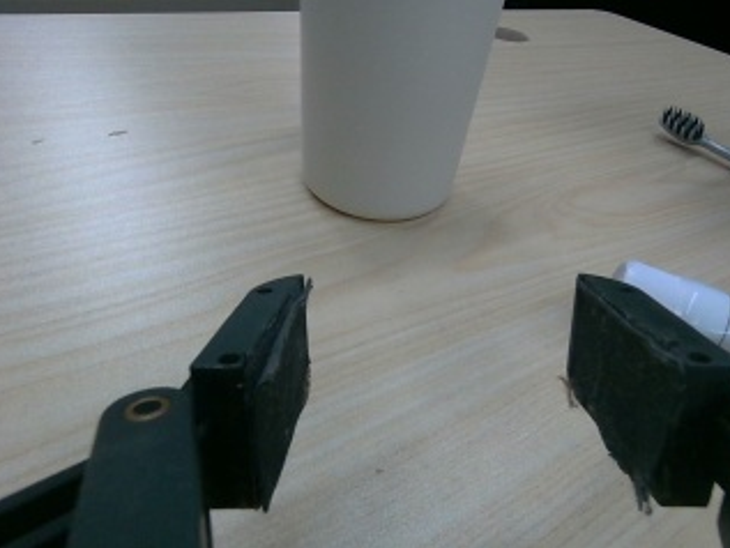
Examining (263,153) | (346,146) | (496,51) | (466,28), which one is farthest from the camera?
(496,51)

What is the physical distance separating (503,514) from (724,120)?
38.1 cm

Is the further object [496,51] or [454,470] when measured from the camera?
[496,51]

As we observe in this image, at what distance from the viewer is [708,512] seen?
0.110 metres

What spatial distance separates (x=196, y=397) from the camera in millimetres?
68

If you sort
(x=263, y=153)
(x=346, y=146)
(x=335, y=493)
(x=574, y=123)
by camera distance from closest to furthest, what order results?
(x=335, y=493) → (x=346, y=146) → (x=263, y=153) → (x=574, y=123)

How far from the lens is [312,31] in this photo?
17.1cm

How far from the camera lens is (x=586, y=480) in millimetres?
125

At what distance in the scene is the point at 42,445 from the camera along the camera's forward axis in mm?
120

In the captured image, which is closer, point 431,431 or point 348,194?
point 431,431

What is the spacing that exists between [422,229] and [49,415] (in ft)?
0.450

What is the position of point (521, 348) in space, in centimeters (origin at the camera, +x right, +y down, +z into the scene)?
(5.1, 2.4, 15.9)

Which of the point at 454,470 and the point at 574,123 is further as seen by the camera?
the point at 574,123

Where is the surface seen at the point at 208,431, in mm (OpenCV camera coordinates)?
(-21, 21, 69)

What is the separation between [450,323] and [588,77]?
0.339 metres

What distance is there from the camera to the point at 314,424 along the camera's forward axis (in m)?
0.130

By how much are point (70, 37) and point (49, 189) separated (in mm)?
194

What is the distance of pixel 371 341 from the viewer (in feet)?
0.507

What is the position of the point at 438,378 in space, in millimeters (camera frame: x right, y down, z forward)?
(22, 31, 146)

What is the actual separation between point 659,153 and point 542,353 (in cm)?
21.3

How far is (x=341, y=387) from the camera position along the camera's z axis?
140 millimetres

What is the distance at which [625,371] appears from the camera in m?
0.077

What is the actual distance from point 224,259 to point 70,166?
9.2 cm
